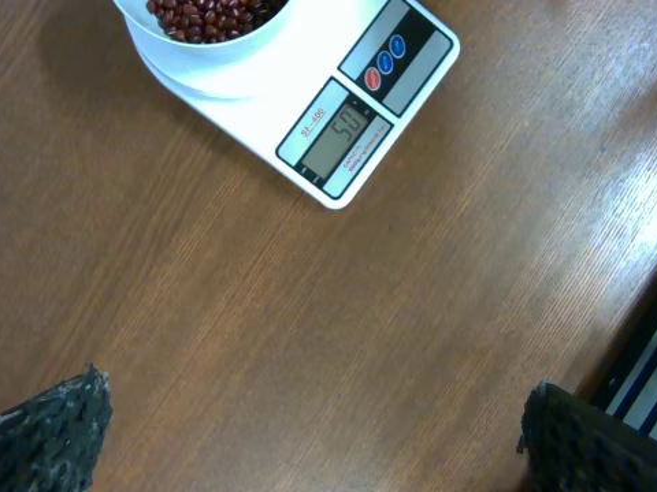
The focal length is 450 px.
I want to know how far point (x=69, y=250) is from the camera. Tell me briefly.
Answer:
Point (x=69, y=250) is at a depth of 0.325 m.
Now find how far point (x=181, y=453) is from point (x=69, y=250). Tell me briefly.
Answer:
Straight-line distance, point (x=69, y=250) to point (x=181, y=453): 0.170 m.
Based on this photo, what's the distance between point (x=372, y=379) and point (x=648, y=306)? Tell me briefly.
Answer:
Point (x=372, y=379) and point (x=648, y=306) are 0.211 m apart.
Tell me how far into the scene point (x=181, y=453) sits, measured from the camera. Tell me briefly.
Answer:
From the lens, point (x=181, y=453) is about 0.321 m away.
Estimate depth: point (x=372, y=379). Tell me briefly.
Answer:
The estimated depth of point (x=372, y=379) from the camera is 0.323 m.
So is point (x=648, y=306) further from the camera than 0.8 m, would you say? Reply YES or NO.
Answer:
NO
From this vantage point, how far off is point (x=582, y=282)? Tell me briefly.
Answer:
The distance between the lens and point (x=582, y=282) is 0.327 m.
